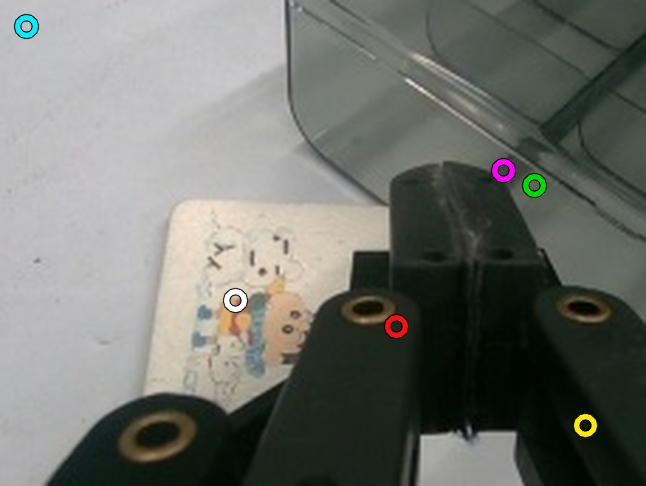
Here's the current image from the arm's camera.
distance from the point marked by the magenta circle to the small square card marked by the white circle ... 6.7 cm
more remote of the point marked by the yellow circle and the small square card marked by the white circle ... the small square card marked by the white circle
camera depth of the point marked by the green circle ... 12.4 cm
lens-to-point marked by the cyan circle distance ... 20.5 cm
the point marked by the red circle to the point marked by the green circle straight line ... 6.5 cm
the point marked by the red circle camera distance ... 7.5 cm
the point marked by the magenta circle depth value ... 12.8 cm
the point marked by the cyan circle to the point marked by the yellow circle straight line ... 20.5 cm
